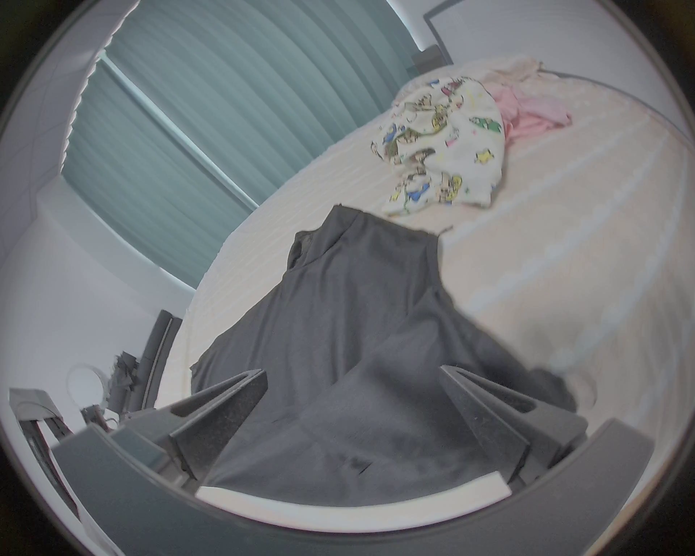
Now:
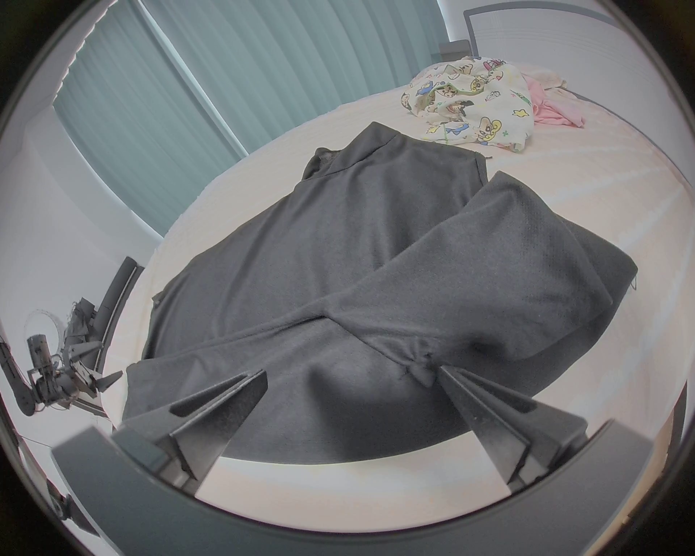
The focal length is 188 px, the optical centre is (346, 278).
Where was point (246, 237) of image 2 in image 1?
[253, 325]
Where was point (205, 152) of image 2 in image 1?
[217, 209]
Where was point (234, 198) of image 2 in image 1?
[244, 269]
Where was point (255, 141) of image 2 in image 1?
[261, 191]
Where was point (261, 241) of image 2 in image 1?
[263, 333]
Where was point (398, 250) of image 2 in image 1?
[349, 366]
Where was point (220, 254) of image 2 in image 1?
[237, 337]
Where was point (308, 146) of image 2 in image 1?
[299, 209]
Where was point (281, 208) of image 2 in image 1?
[275, 298]
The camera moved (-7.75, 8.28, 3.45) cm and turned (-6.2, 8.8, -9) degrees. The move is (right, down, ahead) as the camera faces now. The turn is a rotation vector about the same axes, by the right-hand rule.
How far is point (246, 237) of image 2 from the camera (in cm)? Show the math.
In image 1: (253, 325)
Lens distortion: too large to triangulate
Estimated depth ≈ 25.9 cm
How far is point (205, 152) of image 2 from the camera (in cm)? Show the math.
In image 1: (217, 209)
Lens distortion: too large to triangulate
Estimated depth ≈ 114.0 cm
